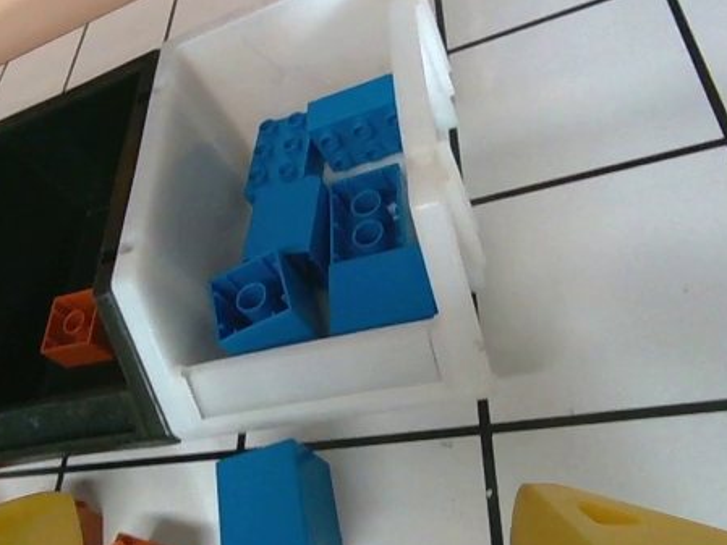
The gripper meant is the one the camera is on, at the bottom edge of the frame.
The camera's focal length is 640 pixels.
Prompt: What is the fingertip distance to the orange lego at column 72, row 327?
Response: 25.3 centimeters

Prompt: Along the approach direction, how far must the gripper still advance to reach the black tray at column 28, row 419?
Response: 15.2 centimeters

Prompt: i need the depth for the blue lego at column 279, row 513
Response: 21.0 centimeters

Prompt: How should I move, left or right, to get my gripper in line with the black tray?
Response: left

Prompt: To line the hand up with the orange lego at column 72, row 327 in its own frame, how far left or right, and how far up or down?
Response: left by 10.7 centimeters, then down by 8.9 centimeters

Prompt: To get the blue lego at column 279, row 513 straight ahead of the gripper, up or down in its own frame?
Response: down

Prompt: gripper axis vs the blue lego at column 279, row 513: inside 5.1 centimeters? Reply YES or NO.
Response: NO

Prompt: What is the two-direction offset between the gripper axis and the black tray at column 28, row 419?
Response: left by 11.0 centimeters, then down by 10.1 centimeters

